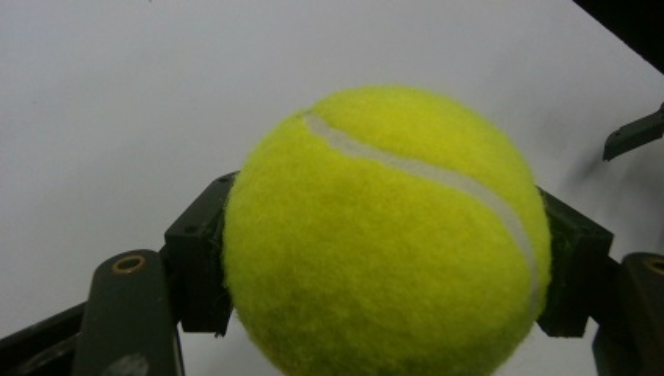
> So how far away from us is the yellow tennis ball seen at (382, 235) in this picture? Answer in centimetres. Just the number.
4
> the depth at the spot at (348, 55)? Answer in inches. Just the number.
10
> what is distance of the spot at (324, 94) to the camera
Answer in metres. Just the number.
0.24
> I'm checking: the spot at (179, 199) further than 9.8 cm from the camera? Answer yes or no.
yes
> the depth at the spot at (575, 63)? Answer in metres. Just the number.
0.33
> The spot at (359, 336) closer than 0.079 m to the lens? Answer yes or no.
yes
